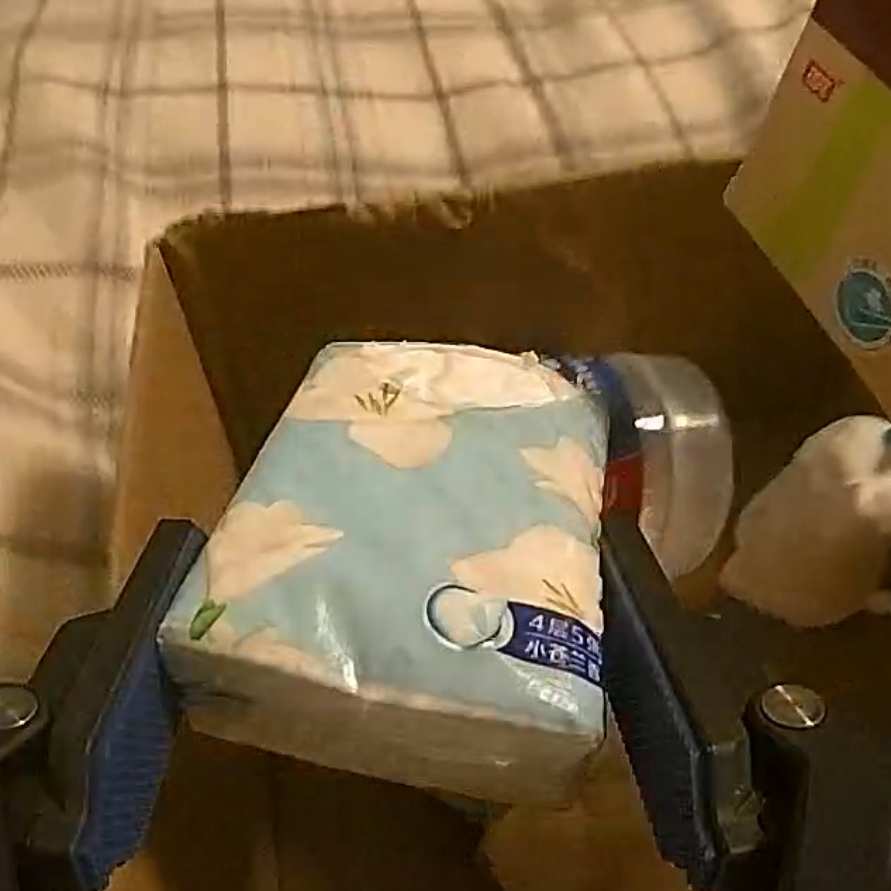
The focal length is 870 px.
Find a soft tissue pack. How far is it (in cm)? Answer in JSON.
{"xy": [401, 556], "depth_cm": 9.8}
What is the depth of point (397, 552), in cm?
9.9
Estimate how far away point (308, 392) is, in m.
0.13
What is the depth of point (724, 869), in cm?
6.1
